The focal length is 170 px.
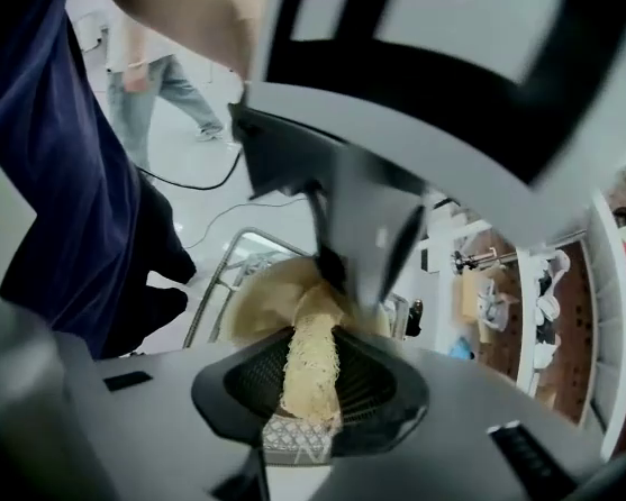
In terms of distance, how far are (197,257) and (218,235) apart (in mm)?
168

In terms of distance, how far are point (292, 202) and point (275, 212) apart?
0.143 m

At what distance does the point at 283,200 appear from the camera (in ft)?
3.546

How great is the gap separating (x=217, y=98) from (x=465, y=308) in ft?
7.467

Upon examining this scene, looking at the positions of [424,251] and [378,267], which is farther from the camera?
[424,251]

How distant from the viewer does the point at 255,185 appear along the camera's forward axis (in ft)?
0.235

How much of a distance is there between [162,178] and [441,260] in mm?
1731

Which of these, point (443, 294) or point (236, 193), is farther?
point (236, 193)

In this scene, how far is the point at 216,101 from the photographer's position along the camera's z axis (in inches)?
42.14

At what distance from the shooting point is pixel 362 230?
2.52 inches

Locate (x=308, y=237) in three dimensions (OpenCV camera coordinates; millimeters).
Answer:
(-29, -82, 1077)

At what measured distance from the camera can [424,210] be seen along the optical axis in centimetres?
10.0

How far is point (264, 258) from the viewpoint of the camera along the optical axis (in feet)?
1.316

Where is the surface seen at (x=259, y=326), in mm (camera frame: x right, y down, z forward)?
(-46, 65, 137)

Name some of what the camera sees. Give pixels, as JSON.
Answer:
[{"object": "scrubber", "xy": [313, 349]}]

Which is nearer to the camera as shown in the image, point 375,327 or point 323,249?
point 323,249

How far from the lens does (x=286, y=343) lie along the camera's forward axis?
74mm

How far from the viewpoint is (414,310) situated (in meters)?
1.005
